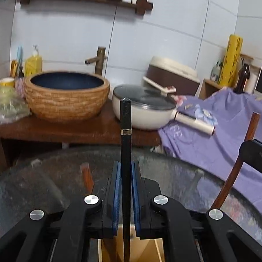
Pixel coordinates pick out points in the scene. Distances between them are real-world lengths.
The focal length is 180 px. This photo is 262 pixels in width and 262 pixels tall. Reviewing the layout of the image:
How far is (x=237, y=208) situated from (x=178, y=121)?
1.447 ft

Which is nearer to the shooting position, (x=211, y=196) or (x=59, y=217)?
(x=59, y=217)

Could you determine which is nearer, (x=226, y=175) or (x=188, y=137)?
(x=226, y=175)

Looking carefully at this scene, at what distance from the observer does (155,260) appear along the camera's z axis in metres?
0.181

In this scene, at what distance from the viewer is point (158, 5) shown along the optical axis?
2.797 ft

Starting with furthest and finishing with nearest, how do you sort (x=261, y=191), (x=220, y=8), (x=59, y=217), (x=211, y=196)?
1. (x=220, y=8)
2. (x=261, y=191)
3. (x=211, y=196)
4. (x=59, y=217)

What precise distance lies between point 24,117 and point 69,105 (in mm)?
228

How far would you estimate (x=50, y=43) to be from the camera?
0.829m

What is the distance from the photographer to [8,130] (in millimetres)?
555

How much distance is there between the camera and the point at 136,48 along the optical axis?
96.7 cm

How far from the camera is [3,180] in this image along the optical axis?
0.362 m

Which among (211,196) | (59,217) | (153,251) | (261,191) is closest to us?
(59,217)

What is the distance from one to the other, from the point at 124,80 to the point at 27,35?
25.66 inches

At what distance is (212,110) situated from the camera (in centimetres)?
91.6

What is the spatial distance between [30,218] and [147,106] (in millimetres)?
629

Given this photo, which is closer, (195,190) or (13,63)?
(195,190)

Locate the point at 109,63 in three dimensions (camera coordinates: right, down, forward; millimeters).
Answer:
(-124, -390, 978)

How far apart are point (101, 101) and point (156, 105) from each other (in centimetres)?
22.0

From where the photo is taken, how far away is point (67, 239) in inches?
2.20

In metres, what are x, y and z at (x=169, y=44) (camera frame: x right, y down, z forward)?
(0.242, -0.537, 0.995)

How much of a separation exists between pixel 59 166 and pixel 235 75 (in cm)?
112.6

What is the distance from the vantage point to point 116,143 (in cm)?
67.2

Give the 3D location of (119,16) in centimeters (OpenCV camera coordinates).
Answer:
(-6.2, -63.8, 84.8)
